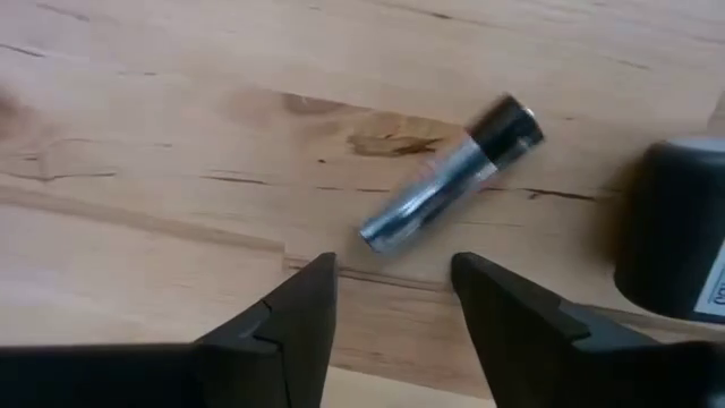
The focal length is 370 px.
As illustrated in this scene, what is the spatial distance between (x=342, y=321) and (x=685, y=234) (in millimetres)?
87

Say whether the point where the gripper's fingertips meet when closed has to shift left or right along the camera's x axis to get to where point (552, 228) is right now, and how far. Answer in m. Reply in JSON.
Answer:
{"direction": "right", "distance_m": 0.036}

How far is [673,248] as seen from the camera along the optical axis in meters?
0.081

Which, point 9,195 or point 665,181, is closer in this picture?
point 665,181

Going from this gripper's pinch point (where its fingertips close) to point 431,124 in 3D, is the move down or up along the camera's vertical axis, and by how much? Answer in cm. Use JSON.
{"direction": "up", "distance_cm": 3.8}

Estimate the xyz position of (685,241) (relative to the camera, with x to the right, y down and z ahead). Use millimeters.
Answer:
(69, 8, 79)

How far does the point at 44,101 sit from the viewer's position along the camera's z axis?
0.091 meters

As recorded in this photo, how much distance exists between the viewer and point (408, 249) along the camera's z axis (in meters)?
0.100

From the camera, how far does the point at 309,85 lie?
8.6 centimetres

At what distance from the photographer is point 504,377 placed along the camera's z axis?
79mm

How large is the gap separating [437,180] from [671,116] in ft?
0.178

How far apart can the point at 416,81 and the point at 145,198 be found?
0.253 ft

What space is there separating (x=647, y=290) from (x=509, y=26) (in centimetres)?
6.9

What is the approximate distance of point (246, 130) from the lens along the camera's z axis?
0.090 metres

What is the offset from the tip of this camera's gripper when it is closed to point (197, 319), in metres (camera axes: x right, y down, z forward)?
(-0.063, 0.016, 0.003)

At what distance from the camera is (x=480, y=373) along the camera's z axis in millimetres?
112

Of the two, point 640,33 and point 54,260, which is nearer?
point 640,33

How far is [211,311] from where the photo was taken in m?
0.110

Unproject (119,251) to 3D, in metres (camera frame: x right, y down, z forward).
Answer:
(-0.072, 0.013, 0.106)

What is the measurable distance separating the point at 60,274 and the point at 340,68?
103 millimetres

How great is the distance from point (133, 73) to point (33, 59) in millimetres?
24

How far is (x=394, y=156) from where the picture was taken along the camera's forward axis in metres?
0.091

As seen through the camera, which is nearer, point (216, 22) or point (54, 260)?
point (216, 22)

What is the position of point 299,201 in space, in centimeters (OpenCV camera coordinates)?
(-1.8, -0.1, 9.6)

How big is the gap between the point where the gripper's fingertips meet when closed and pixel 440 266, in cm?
1.2
